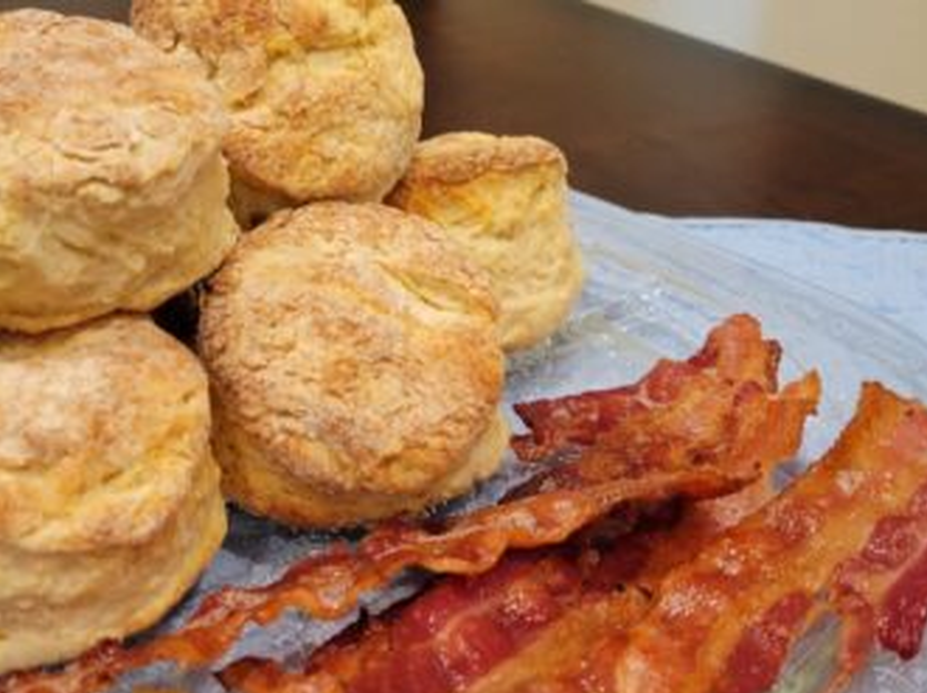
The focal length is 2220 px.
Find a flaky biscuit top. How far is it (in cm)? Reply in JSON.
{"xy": [18, 430], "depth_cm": 33.8}
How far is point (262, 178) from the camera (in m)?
0.403
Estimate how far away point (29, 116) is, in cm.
34.9
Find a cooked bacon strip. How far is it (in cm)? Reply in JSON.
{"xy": [655, 394], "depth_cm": 42.3}
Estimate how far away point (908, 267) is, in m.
0.558
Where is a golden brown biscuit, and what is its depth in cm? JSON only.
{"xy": [7, 492], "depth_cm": 33.2}
